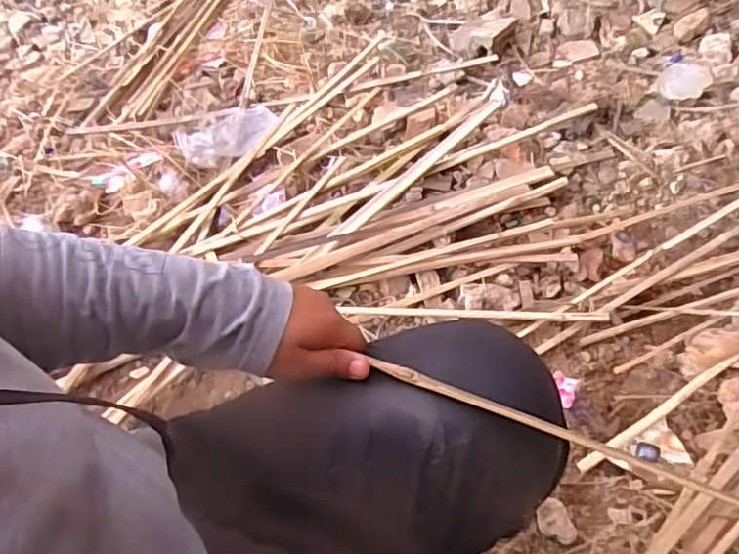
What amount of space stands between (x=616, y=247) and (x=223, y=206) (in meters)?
0.690

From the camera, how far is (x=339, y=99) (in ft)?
4.039

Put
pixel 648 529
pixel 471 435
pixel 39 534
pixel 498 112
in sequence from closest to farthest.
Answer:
pixel 39 534 < pixel 471 435 < pixel 648 529 < pixel 498 112

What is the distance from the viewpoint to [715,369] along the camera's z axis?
872 millimetres

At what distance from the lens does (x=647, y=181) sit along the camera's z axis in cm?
114.2

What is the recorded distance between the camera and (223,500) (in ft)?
0.856

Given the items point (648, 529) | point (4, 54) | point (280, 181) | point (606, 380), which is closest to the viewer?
point (648, 529)

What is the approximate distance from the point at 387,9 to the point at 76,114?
0.784 m

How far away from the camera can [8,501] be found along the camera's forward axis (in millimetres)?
226

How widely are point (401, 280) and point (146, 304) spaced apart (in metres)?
0.587

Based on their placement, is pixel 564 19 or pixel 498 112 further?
pixel 564 19

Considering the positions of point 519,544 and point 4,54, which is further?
point 4,54

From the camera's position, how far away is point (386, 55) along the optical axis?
1.338 m

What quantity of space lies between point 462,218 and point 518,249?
10.9 centimetres

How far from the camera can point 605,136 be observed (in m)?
1.171

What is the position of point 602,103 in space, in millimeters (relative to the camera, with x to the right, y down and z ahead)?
(470, -353, 1239)

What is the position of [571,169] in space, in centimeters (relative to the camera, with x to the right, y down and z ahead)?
(37.2, -20.0, 113.0)

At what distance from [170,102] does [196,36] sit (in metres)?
0.225

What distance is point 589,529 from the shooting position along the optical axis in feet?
2.575

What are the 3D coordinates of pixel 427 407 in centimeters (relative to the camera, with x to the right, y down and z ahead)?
(4.3, 9.9, 45.3)

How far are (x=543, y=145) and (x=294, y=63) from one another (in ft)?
1.866

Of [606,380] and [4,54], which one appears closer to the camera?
[606,380]

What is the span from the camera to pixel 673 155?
45.89 inches
